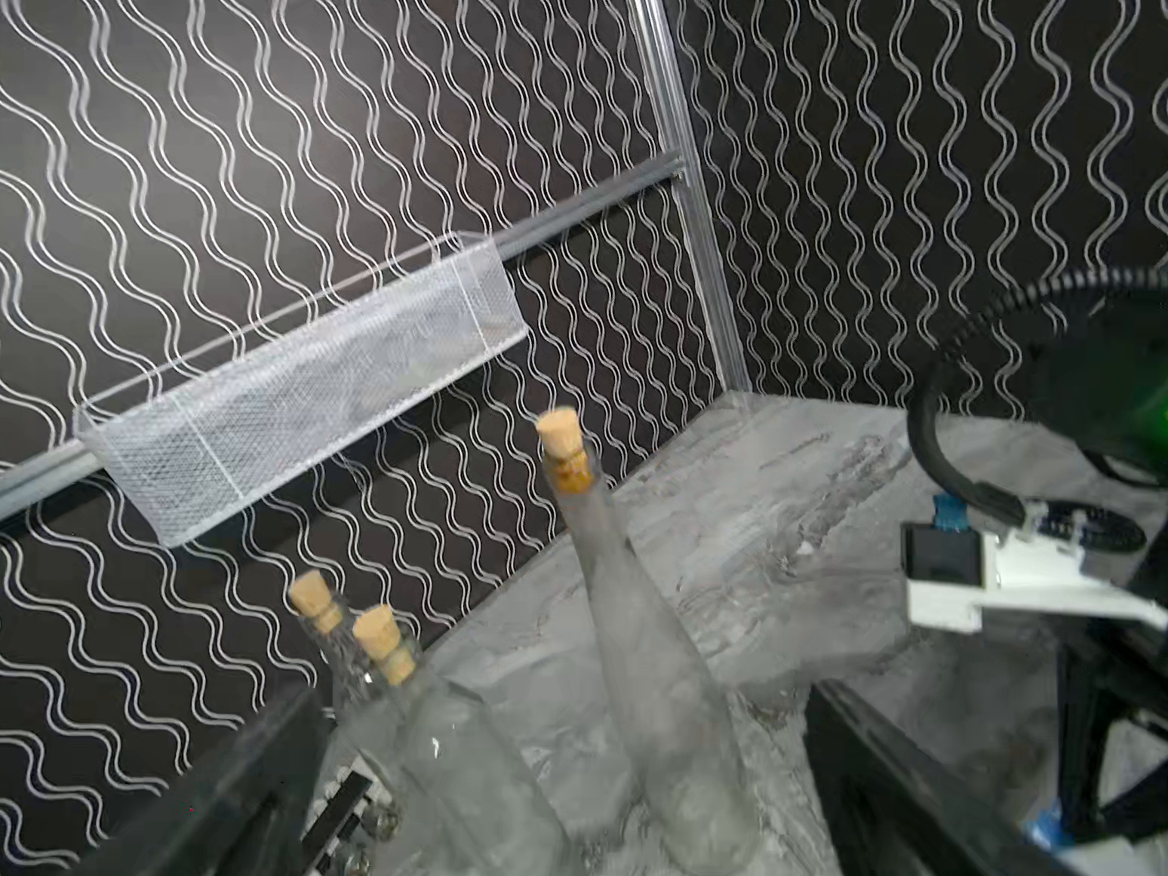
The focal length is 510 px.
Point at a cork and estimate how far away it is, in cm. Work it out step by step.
Position in the image: (310, 595)
Edge pixels: (299, 576), (331, 629)
Span in pixels = sqrt((331 - 299)**2 + (629 - 576)**2) = 62 px
Real span ~ 4.0 cm
Distance from the camera = focal length * real span / span in pixels = 510 * 4.0 / 62 = 32.9 cm
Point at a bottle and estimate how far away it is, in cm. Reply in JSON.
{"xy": [461, 762], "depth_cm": 30.3}
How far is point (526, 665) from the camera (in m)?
0.583
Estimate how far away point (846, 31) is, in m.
0.599
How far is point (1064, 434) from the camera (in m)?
0.217
